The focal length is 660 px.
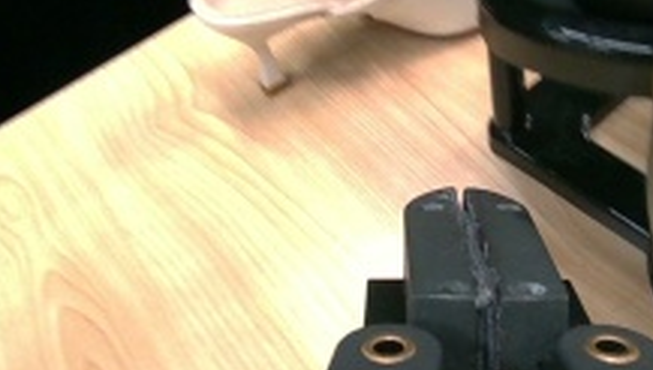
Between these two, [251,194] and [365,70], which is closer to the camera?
[251,194]

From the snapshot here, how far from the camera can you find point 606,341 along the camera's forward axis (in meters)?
0.071

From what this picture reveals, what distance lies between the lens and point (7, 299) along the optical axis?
361 mm

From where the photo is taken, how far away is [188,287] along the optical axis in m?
0.332

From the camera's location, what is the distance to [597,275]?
0.887ft

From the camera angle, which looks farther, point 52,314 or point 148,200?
point 148,200

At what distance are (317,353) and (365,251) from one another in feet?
0.181

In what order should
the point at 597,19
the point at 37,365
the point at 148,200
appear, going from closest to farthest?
the point at 597,19, the point at 37,365, the point at 148,200

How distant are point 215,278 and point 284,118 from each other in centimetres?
10.7

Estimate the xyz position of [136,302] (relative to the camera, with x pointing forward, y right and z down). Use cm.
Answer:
(33.5, -9.2, 5.8)

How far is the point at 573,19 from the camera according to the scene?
213mm

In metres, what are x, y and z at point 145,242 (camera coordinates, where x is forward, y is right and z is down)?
(0.358, -0.094, 0.031)

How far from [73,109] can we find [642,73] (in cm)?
36.4

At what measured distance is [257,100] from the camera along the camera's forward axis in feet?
1.332

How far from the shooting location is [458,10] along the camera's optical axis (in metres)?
0.377

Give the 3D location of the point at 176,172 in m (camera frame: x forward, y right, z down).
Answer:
(0.386, -0.084, -0.006)

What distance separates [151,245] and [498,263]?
293 mm

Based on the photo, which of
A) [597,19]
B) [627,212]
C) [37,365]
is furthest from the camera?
[37,365]

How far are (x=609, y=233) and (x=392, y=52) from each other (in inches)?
7.03

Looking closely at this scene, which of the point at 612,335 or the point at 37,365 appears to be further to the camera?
the point at 37,365

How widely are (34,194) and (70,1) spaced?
25.8cm

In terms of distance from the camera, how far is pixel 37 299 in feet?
1.164

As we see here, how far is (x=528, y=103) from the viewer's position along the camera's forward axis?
0.325 metres
